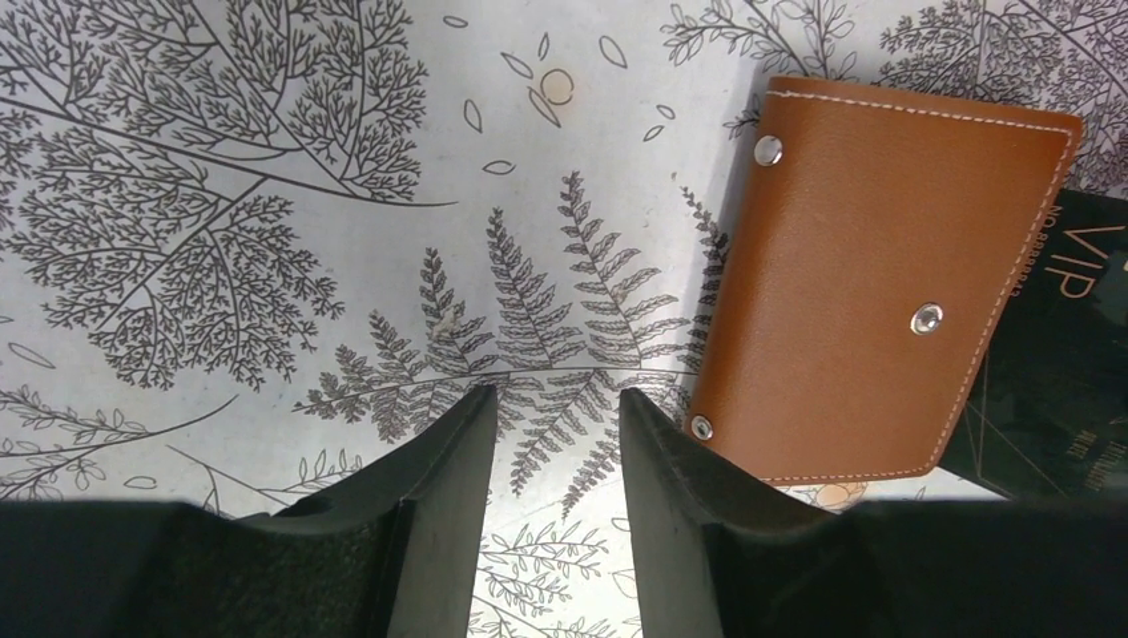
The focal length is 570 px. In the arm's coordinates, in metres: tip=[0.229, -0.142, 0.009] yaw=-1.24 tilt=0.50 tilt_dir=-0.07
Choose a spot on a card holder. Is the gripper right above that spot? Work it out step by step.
Card holder: pixel (871, 273)
Spot straight below the gripper: (554, 385)
Gap right in the picture ~ 0.074 m
Gap up in the picture ~ 0.034 m
Picture right, in the arm's axes = (cos(yaw), sin(yaw)) = (cos(-1.24), sin(-1.24)) = (0.325, -0.946)
Picture up, in the arm's axes = (-sin(yaw), cos(yaw)) = (0.946, 0.325)
Move = gap right * picture right + gap up * picture up = 0.074 * (0.325, -0.946) + 0.034 * (0.946, 0.325) = (0.056, -0.059) m
Goal = tip + move = (0.229, -0.142) + (0.056, -0.059) = (0.285, -0.201) m
Length of the move = sqrt(0.056**2 + (-0.059)**2) = 0.081 m
Lined up (within 0.02 m)? 0.081 >= 0.02, so no
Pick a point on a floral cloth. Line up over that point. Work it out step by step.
Floral cloth: pixel (266, 200)
Spot straight below the gripper: (554, 385)
Gap right in the picture ~ -0.062 m
Gap up in the picture ~ 0.052 m
Picture right, in the arm's axes = (cos(yaw), sin(yaw)) = (cos(-1.24), sin(-1.24)) = (0.325, -0.946)
Picture up, in the arm's axes = (-sin(yaw), cos(yaw)) = (0.946, 0.325)
Move = gap right * picture right + gap up * picture up = -0.062 * (0.325, -0.946) + 0.052 * (0.946, 0.325) = (0.029, 0.076) m
Goal = tip + move = (0.229, -0.142) + (0.029, 0.076) = (0.258, -0.066) m
Length of the move = sqrt(0.029**2 + 0.076**2) = 0.081 m
Already lined up (within 0.02 m)? 0.081 >= 0.02, so no
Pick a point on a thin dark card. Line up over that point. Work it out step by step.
Thin dark card: pixel (1066, 351)
Spot straight below the gripper: (554, 385)
Gap right in the picture ~ 0.128 m
Gap up in the picture ~ 0.012 m
Picture right, in the arm's axes = (cos(yaw), sin(yaw)) = (cos(-1.24), sin(-1.24)) = (0.325, -0.946)
Picture up, in the arm's axes = (-sin(yaw), cos(yaw)) = (0.946, 0.325)
Move = gap right * picture right + gap up * picture up = 0.128 * (0.325, -0.946) + 0.012 * (0.946, 0.325) = (0.053, -0.117) m
Goal = tip + move = (0.229, -0.142) + (0.053, -0.117) = (0.282, -0.259) m
Length of the move = sqrt(0.053**2 + (-0.117)**2) = 0.128 m
Already lined up (within 0.02 m)? 0.128 >= 0.02, so no
